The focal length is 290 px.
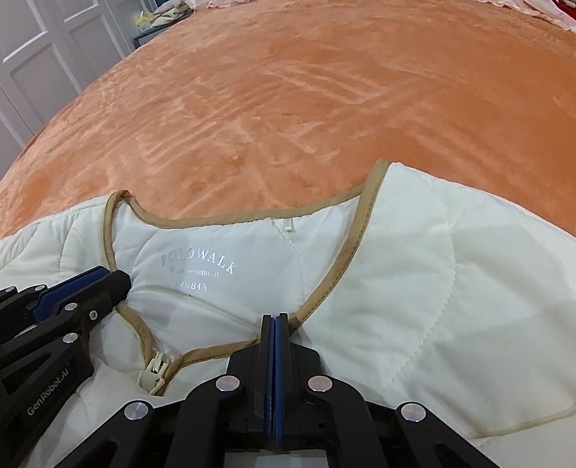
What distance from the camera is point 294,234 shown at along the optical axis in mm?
123

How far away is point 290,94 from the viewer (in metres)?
0.22

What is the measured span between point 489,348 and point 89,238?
20.6cm

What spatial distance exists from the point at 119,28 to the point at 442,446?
6.141ft

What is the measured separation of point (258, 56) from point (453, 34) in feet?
0.90

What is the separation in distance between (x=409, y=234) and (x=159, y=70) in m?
0.46

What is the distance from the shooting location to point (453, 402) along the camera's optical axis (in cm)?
6.4

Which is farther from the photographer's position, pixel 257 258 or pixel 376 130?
pixel 376 130

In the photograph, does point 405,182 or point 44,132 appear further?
point 44,132

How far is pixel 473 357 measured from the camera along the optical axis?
0.07 metres

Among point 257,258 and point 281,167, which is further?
point 281,167

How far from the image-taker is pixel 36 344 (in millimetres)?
75

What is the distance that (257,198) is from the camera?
0.499 ft

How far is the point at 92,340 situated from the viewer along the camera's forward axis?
109mm

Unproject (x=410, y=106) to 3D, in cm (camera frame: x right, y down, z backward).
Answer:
(8.6, -9.1, -18.0)

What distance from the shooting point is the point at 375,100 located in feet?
0.63

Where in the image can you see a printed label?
[199,267]

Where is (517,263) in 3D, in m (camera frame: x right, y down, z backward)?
(0.081, 0.009, -0.080)
